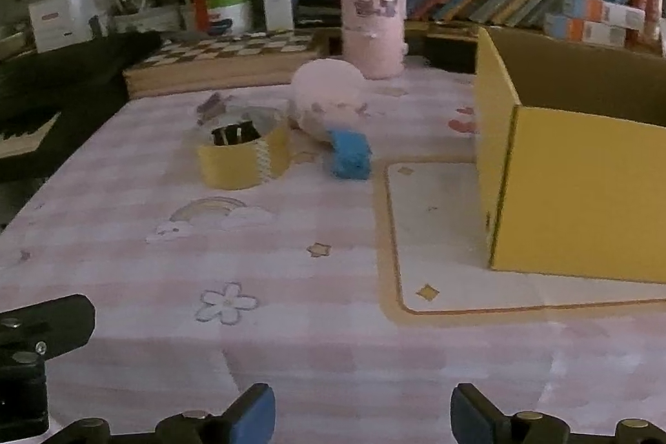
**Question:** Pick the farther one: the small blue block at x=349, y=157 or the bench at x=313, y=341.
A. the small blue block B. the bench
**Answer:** A

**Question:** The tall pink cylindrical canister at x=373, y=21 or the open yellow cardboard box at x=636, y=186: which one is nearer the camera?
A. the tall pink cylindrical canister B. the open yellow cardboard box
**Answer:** B

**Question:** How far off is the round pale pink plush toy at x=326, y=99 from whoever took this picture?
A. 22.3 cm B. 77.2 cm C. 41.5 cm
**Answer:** C

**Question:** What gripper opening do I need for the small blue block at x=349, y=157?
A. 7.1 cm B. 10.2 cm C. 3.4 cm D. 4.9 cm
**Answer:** C

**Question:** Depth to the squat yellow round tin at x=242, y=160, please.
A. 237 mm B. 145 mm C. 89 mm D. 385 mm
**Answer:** D

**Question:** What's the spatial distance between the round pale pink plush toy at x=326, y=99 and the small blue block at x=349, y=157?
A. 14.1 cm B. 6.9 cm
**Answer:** B

